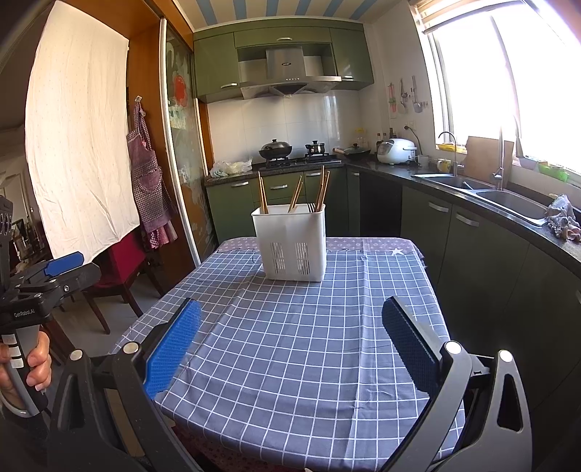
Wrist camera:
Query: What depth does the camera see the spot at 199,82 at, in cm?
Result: ~158.4 cm
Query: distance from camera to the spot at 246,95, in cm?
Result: ~187.2 cm
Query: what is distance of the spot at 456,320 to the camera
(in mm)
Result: ~741 mm
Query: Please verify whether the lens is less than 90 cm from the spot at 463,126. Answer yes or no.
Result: No
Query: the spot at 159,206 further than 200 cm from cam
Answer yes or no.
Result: No
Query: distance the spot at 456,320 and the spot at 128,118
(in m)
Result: ~2.214 m
